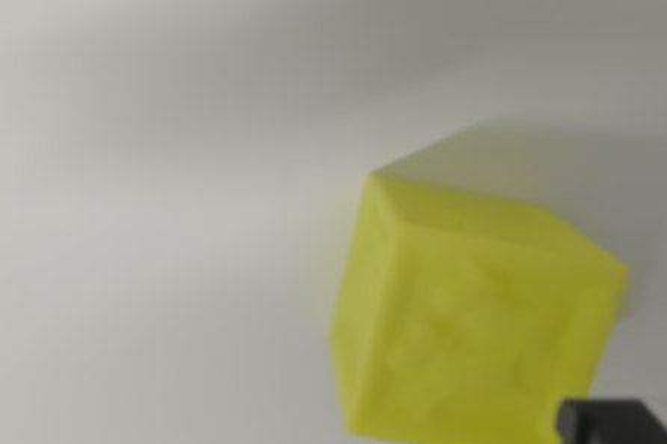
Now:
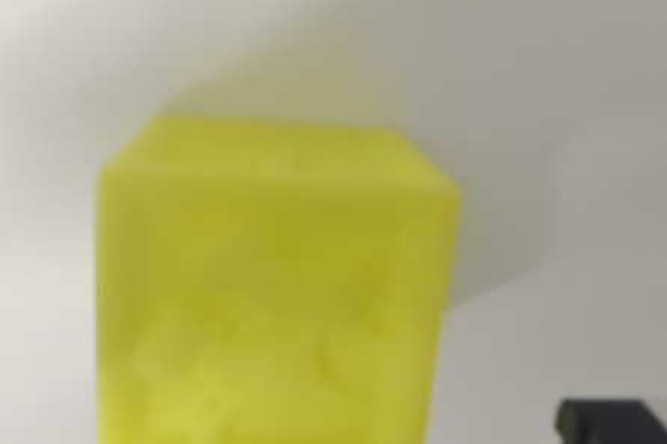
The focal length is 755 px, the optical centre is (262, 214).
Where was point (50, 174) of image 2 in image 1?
[284, 210]
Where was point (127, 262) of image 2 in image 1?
[401, 292]
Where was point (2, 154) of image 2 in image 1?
[253, 192]
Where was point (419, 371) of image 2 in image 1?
[571, 386]
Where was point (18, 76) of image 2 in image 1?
[278, 140]
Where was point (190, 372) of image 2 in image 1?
[422, 368]
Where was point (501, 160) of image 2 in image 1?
[609, 243]
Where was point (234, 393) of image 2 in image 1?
[446, 386]
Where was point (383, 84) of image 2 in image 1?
[536, 179]
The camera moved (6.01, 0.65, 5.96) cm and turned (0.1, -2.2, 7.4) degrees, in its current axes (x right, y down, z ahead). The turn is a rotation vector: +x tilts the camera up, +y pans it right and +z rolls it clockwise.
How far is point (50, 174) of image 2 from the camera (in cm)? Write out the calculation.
In image 1: (284, 210)
Lens distortion: small
With the camera's turn undone = (284, 210) rotated by (-0.1, 2.2, -7.4) degrees = (312, 207)
Disparity in x = 312 - 50 = 262 px
Pixels from centre = 312 - 262 = 50 px
Depth = (focal length * move right - pixels from centre * move ahead) / disparity = (755 * 6.01 - 50 * 5.96) / 262 = (4537.55 - 298) / 262 = 4239.55 / 262 = 16.2 cm
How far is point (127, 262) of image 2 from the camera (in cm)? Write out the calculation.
In image 1: (401, 292)
Lens distortion: small
With the camera's turn undone = (401, 292) rotated by (-0.1, 2.2, -7.4) degrees = (440, 273)
Disparity in x = 440 - 127 = 313 px
Pixels from centre = 440 - 262 = 178 px
Depth = (focal length * move right - pixels from centre * move ahead) / disparity = (755 * 6.01 - 178 * 5.96) / 313 = (4537.55 - 1060.88) / 313 = 3476.67 / 313 = 11.1 cm
